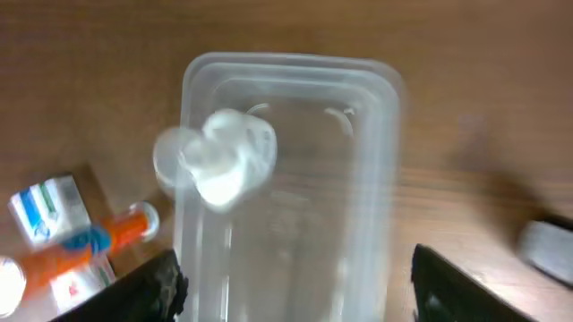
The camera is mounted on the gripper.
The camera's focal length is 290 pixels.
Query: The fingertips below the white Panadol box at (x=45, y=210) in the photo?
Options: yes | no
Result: yes
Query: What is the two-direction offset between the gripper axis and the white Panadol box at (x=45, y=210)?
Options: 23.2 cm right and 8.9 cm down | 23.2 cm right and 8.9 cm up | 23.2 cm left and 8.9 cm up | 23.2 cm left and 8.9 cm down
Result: 23.2 cm left and 8.9 cm down
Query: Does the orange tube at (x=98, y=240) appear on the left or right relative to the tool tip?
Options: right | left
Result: left
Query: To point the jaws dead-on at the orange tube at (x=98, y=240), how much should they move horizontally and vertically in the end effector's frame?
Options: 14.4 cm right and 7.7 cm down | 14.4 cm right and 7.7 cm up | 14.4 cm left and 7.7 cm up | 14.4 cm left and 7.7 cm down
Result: 14.4 cm left and 7.7 cm down
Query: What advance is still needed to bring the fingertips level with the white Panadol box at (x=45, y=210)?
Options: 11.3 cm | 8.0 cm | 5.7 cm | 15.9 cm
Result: 15.9 cm
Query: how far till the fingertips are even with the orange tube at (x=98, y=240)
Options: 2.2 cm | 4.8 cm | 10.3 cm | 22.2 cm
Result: 10.3 cm
